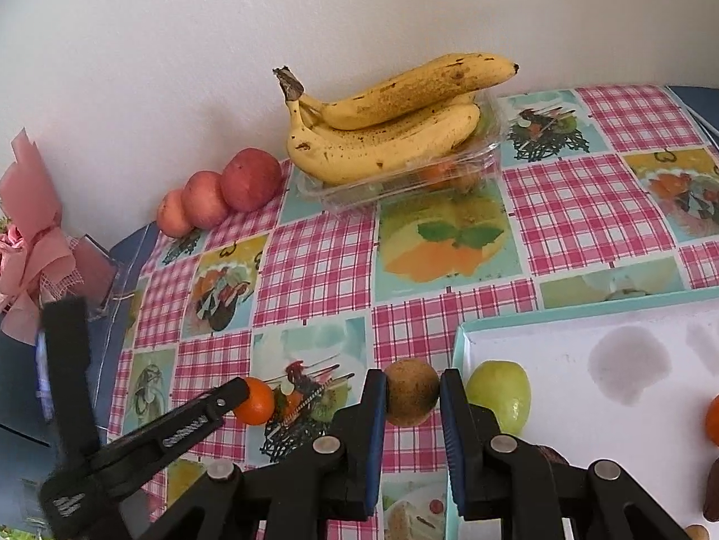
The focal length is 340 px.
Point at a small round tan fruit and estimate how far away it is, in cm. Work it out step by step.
Pixel: (411, 377)
Edges: (410, 358), (414, 425)
Apparent size = sqrt((414 - 410)**2 + (425 - 358)**2) = 67 px
True size ~ 2.5 cm
Distance = focal length * true size / apparent size = 340 * 2.5 / 67 = 12.7 cm
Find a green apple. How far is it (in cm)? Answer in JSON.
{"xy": [499, 385], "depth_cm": 17.5}
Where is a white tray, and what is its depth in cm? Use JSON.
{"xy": [691, 332], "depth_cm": 17.6}
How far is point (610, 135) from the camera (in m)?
0.28
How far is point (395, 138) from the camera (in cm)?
25.8
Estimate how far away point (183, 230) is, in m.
0.41
